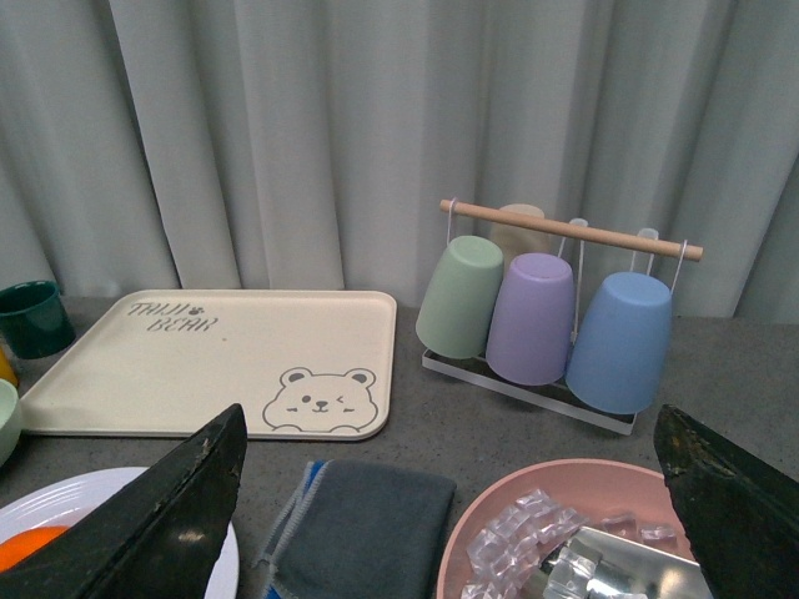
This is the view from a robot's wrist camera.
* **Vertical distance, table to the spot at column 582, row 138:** 22.7 cm.
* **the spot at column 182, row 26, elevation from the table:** 34.7 cm.
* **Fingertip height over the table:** 28.3 cm.
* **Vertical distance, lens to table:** 35.3 cm.
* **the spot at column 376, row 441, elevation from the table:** 0.0 cm.
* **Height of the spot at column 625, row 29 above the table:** 34.1 cm.
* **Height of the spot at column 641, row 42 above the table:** 32.9 cm.
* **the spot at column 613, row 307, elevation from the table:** 14.9 cm.
